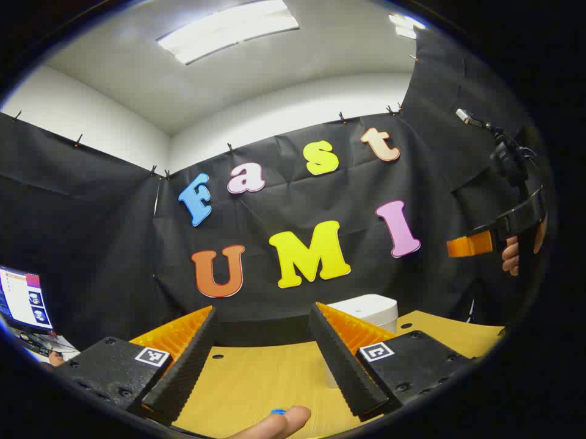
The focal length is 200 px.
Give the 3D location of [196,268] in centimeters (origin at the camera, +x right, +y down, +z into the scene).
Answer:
(-47.6, 28.0, 85.5)

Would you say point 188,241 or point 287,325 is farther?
point 188,241

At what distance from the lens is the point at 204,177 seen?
1065mm

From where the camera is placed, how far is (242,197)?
98.9cm

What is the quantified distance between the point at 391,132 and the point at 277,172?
711 millimetres

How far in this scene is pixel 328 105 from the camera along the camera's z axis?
126.8 centimetres

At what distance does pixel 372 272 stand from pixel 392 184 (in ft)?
1.547

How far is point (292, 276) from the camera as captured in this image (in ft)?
2.655

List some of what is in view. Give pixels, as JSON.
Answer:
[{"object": "wooden worktop", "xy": [254, 381]}]

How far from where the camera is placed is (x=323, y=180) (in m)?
0.961

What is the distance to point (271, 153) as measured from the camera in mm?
1073

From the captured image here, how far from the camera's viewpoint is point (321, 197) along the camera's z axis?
931 millimetres

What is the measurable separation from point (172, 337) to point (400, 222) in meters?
0.917

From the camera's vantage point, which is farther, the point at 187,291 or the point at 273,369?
the point at 187,291

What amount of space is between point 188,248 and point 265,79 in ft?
5.842

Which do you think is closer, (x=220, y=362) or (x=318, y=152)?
(x=220, y=362)

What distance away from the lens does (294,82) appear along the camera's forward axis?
144.3 cm

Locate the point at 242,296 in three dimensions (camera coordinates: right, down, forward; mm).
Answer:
(-219, 394, 787)
